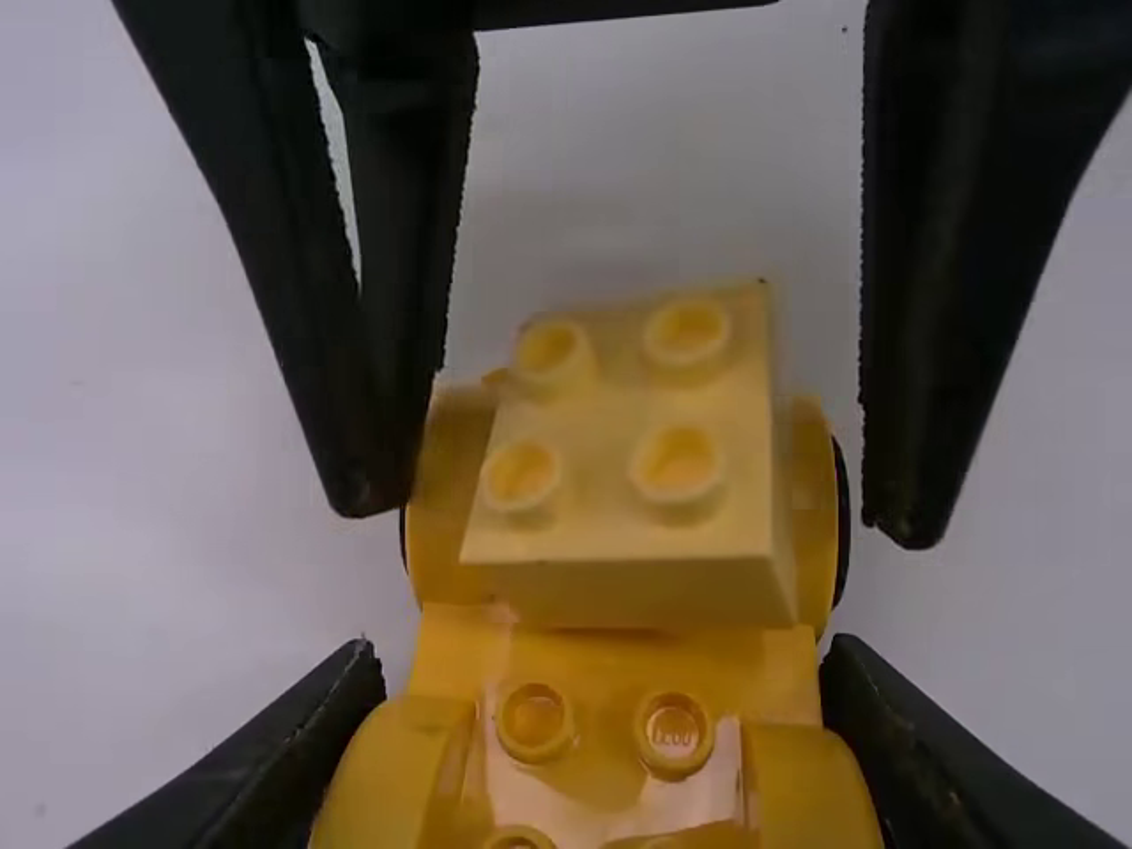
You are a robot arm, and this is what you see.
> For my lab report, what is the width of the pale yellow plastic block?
1.2 inches
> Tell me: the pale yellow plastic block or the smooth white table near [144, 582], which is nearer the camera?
The pale yellow plastic block
